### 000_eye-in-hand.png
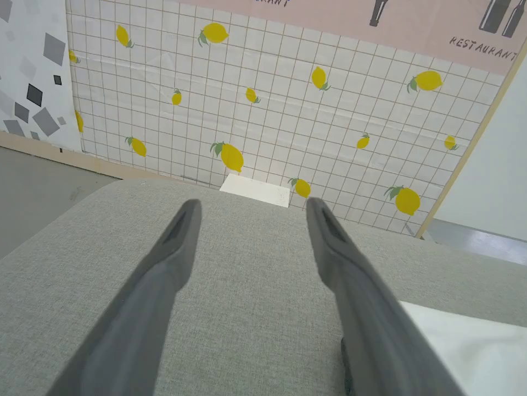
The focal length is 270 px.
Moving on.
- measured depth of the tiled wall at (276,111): 82.2 cm
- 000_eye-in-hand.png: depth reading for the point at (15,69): 83.9 cm
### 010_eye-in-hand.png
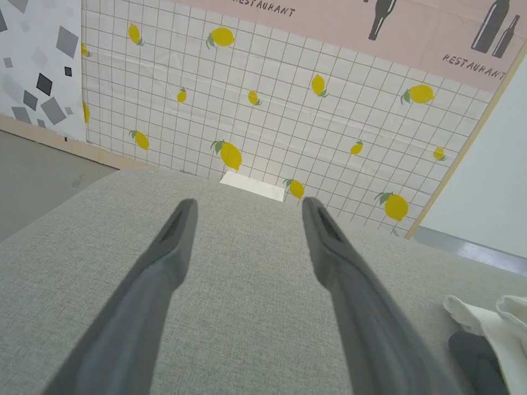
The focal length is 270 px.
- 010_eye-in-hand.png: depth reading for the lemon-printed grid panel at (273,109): 85.9 cm
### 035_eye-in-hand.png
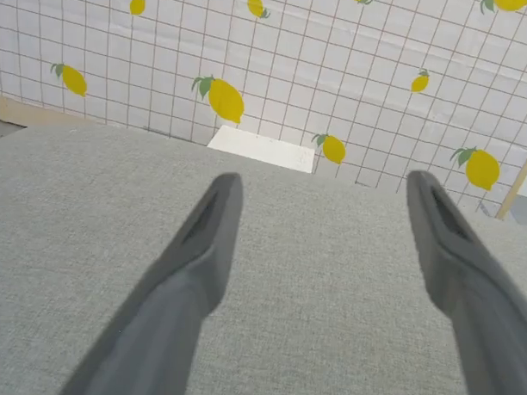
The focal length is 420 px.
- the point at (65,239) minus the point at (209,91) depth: -62.6 cm
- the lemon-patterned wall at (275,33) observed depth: 83.3 cm
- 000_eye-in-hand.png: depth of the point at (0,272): 22.3 cm
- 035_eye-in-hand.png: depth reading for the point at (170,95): 95.1 cm
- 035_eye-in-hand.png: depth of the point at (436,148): 90.5 cm
